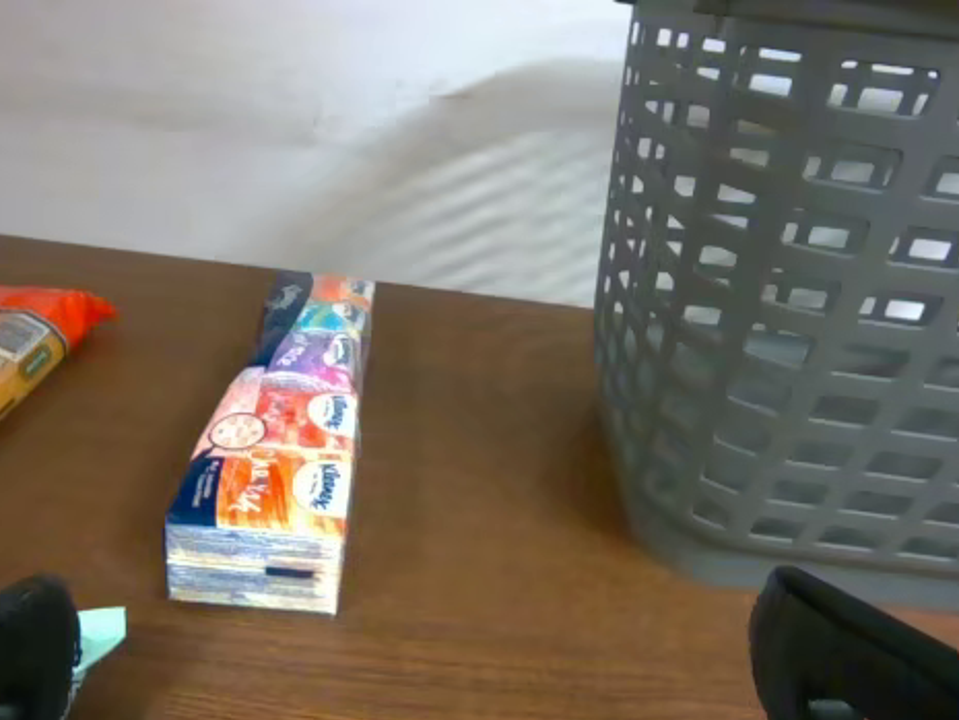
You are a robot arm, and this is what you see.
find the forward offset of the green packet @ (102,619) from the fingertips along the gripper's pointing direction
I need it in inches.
4.2 inches
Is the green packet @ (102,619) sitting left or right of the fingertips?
left
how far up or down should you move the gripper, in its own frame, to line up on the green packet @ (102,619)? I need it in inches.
4.5 inches down
